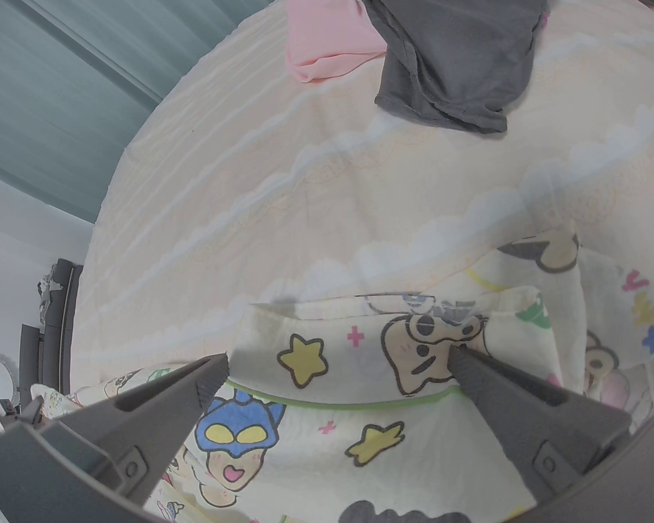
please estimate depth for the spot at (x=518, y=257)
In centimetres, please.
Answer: Maybe 7 centimetres.
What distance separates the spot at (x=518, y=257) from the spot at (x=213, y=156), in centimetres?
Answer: Around 27 centimetres.
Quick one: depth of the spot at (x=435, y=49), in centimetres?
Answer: Close to 9 centimetres.
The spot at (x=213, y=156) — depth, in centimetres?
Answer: It's roughly 22 centimetres from the lens.
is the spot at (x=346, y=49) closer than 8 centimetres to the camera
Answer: No
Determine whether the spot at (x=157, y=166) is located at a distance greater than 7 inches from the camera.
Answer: Yes
